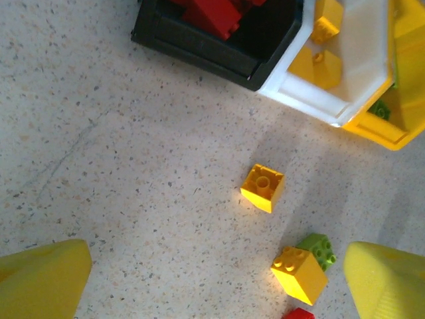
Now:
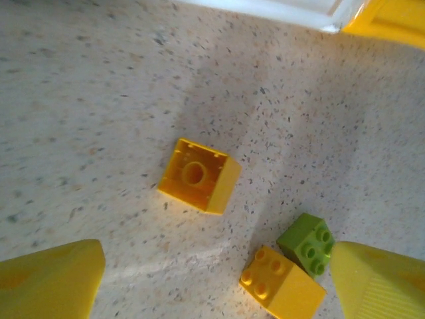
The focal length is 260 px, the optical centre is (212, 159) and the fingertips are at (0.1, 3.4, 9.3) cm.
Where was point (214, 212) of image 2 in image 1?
[267, 211]
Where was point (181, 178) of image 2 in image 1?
[255, 184]
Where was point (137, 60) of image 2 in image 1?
[239, 120]
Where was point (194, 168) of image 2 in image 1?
[263, 180]
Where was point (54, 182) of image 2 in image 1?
[191, 170]
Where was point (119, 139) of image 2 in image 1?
[224, 157]
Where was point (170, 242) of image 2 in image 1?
[238, 225]
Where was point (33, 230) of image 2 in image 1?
[176, 194]
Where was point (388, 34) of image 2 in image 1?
[367, 135]
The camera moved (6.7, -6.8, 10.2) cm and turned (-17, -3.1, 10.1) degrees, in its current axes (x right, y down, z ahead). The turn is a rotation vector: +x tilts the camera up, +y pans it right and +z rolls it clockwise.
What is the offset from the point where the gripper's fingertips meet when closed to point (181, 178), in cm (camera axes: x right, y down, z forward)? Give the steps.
Match in image 1: (255, 184)
Lens distortion: small
With the camera's turn undone = (255, 184) rotated by (17, 3.1, -10.1) degrees = (268, 97)
Parallax in x = 268 - 181 = 87 px
Pixels from centre = 268 - 212 = 56 px
Depth = (focal length · move right - pixels from centre · move ahead) / parallax = (260 · 6.7 - 56 · 10.2) / 87 = (1742 - 571.2) / 87 = 1170.8 / 87 = 13.5 cm
Right of the camera = (x - centre x) · depth / focal length = (181 - 212) · 13.5 / 260 = -1.6 cm
Down from the camera = (y - centre y) · depth / focal length = (178 - 159) · 13.5 / 260 = 1.0 cm
Offset = (right, down, depth) - fingertips = (-1.6, 1.0, 13.5) - (0.1, 3.4, 9.3) = (-1.7, -2.4, 4.2) cm
Between the fingers? no
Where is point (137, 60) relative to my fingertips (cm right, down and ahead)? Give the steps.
Match in image 1: (239, 120)
Lens distortion: small
With the camera's turn undone = (239, 120) rotated by (17, 3.1, -10.1) degrees = (241, 28)
Parallax in x = 241 - 137 = 104 px
Pixels from centre = 241 - 212 = 29 px
Depth = (focal length · move right - pixels from centre · move ahead) / parallax = (260 · 6.7 - 29 · 10.2) / 104 = (1742 - 295.8) / 104 = 1446.2 / 104 = 13.9 cm
Right of the camera = (x - centre x) · depth / focal length = (137 - 212) · 13.9 / 260 = -4.0 cm
Down from the camera = (y - centre y) · depth / focal length = (60 - 159) · 13.9 / 260 = -5.3 cm
Offset = (right, down, depth) - fingertips = (-4.0, -5.3, 13.9) - (0.1, 3.4, 9.3) = (-4.1, -8.7, 4.6) cm
Between the fingers? no
